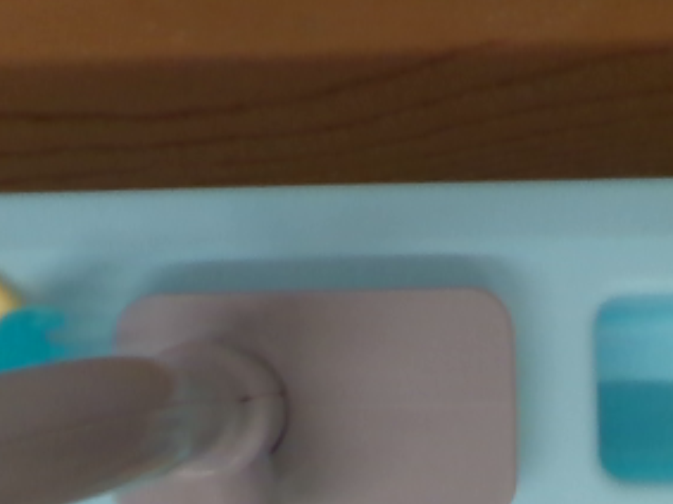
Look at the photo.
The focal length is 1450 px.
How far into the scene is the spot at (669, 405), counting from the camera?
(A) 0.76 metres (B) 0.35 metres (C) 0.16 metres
B

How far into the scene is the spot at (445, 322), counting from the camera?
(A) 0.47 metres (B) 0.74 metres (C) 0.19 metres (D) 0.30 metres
D

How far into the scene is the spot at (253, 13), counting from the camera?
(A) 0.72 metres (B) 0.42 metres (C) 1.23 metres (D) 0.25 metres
B

